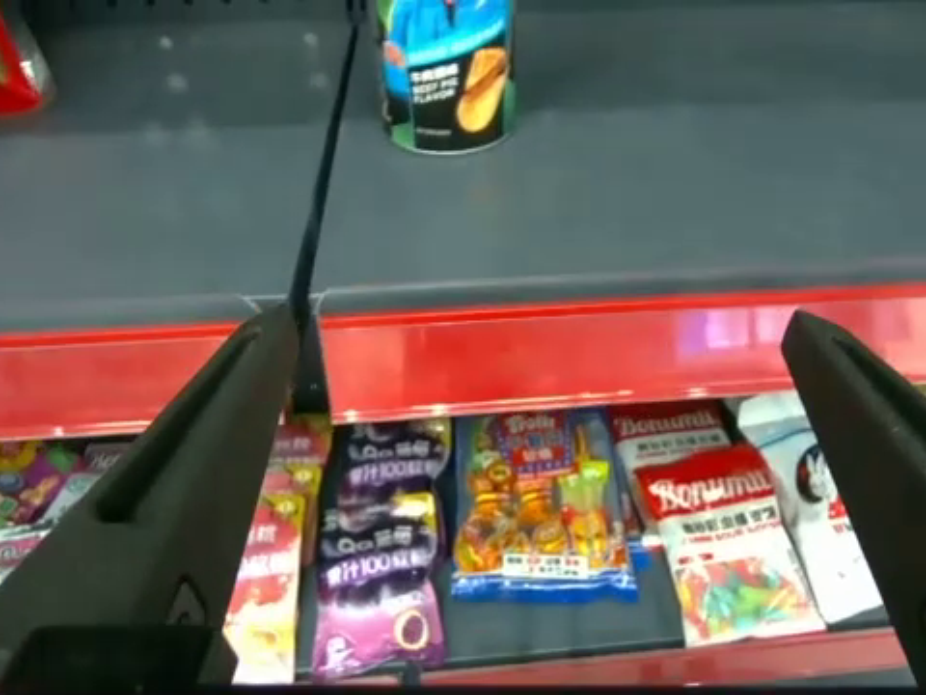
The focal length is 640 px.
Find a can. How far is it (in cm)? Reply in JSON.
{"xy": [444, 37], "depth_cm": 25.6}
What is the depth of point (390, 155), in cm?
29.3
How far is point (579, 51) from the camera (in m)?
0.377
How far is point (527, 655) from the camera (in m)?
0.526
